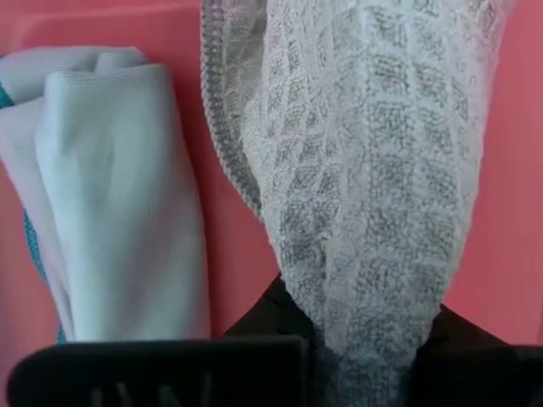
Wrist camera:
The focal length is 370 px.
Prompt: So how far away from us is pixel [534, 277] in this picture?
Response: 5.2 in

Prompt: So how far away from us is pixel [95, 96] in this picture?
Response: 5.0 in

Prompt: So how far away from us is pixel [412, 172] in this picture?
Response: 2.5 in

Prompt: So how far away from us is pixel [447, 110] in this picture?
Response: 2.6 in

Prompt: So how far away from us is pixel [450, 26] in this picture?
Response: 2.6 in

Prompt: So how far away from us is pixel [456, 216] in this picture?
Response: 2.5 in

